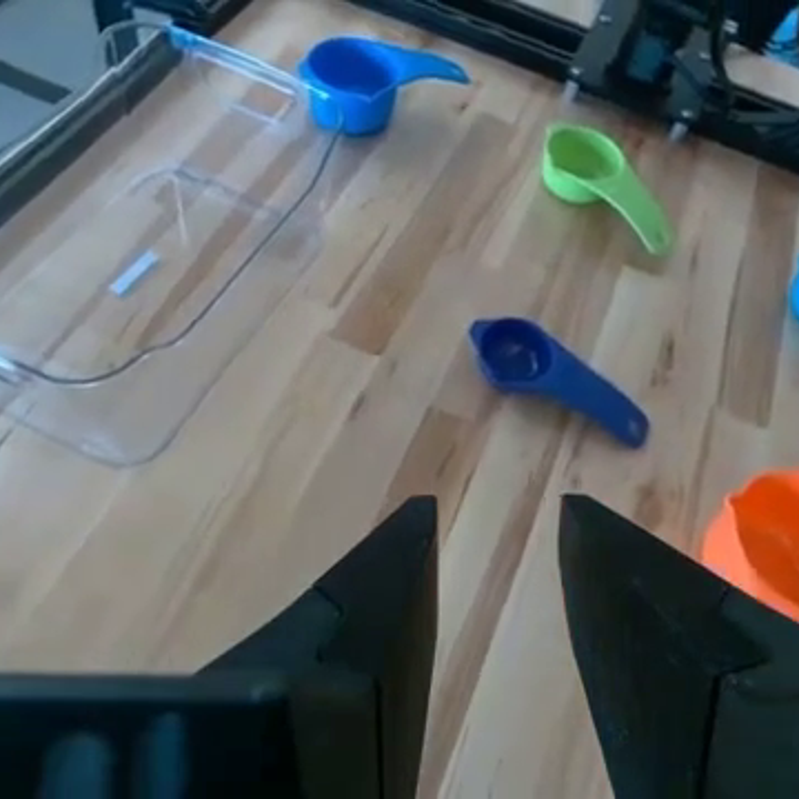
> How much more must the gripper move forward for its fingers to be level with the orange plastic cup?
Approximately 29.0 cm
> How much up-down offset separates the orange plastic cup from the TCP's approach line in the tool frame?
17.4 cm down
> Which direction, left or right, aligns the end effector with the orange plastic cup?
Right
